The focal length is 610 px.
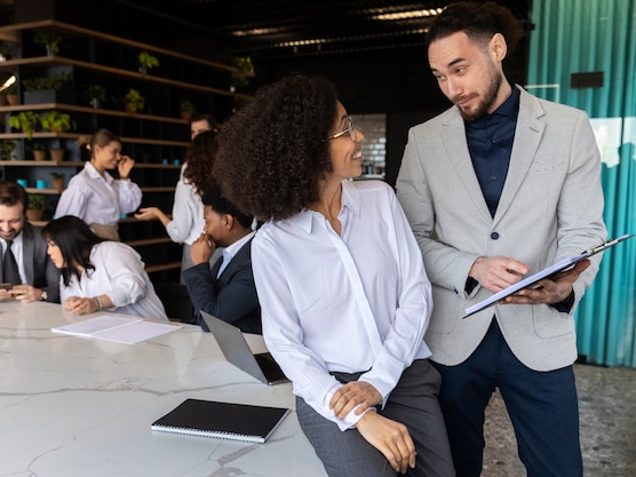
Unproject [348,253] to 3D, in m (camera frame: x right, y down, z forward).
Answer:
(0.07, 0.04, 1.44)

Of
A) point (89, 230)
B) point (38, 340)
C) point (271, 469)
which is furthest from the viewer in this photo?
point (89, 230)

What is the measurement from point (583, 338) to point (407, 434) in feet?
12.3

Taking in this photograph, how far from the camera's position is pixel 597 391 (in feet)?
13.0

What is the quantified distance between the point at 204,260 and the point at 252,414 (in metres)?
1.14

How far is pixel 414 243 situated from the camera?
1539 mm

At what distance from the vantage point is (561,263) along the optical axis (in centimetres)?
127

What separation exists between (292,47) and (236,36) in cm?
122

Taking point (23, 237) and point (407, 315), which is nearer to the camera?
point (407, 315)

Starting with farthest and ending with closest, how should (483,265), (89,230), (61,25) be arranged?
(61,25) → (89,230) → (483,265)

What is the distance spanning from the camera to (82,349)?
2.14m

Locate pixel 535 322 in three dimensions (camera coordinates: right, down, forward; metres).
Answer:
(0.58, 0.22, 1.60)

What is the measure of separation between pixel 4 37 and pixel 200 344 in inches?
202

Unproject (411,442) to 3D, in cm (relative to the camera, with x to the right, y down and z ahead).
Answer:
(19, 42, 126)

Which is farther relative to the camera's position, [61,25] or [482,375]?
[61,25]

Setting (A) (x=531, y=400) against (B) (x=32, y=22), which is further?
(B) (x=32, y=22)

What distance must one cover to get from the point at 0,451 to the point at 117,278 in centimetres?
158

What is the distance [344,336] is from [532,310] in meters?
0.54

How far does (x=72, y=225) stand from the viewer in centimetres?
298

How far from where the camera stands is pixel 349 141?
152 cm

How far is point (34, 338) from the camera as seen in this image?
232 centimetres

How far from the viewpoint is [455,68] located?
1595 millimetres

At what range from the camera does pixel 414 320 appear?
1.47m
